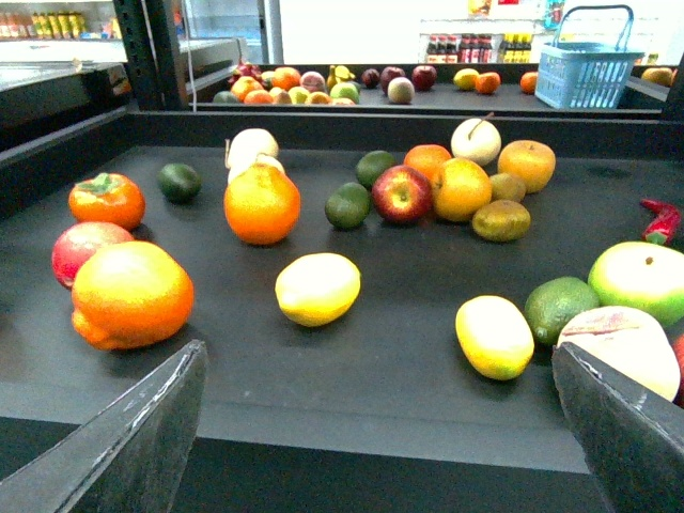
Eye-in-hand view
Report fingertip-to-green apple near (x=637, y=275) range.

Approximately 14.8 inches.

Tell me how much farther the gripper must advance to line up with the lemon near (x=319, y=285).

About 10.3 inches along the axis.

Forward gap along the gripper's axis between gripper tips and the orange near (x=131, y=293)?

The orange near (x=131, y=293) is 8.5 inches ahead.

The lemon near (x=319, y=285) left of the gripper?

yes

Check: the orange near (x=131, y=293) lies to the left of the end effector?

yes

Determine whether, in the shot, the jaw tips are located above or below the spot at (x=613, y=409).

In the shot, the jaw tips are above the spot at (x=613, y=409).

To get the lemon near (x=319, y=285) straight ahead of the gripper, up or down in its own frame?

Move the gripper down.

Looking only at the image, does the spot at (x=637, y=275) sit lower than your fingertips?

No.

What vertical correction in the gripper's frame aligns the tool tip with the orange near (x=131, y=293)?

It's 5.1 inches down.

